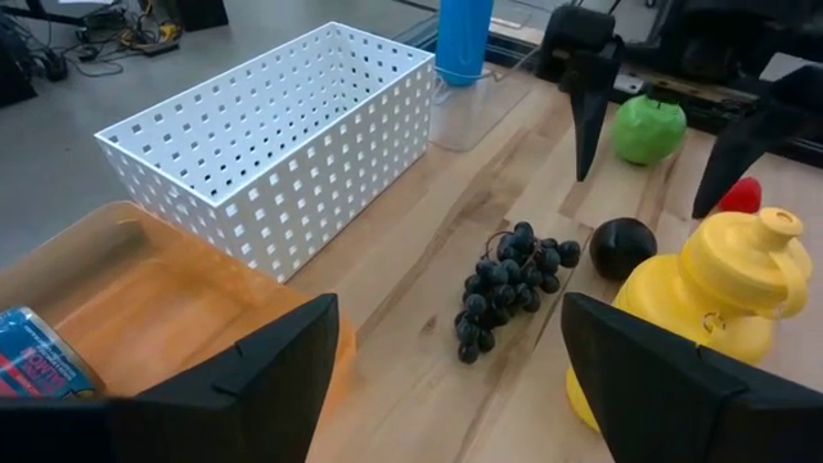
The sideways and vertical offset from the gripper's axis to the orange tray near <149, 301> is 24.1 cm left and 12.1 cm down.
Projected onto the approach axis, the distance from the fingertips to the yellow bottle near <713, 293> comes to 7.8 cm.
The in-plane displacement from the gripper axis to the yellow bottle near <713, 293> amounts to 13.0 cm right and 3.7 cm down.
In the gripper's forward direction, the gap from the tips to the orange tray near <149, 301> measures 22.0 cm.
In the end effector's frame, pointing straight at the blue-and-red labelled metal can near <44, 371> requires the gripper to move down.
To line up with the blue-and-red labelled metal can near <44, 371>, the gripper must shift left.
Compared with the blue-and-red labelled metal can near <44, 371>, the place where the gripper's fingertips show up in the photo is higher.
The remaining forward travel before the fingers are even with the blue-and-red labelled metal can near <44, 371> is 11.3 cm.
